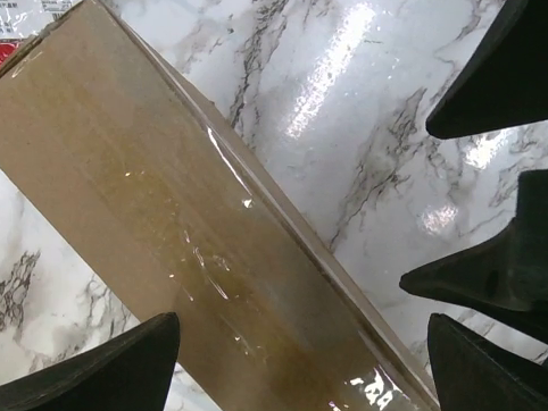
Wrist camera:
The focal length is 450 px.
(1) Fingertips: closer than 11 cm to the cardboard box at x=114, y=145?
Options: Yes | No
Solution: Yes
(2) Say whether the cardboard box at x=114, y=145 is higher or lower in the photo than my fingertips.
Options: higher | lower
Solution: higher
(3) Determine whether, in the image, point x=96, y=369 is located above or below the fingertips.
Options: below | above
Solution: below
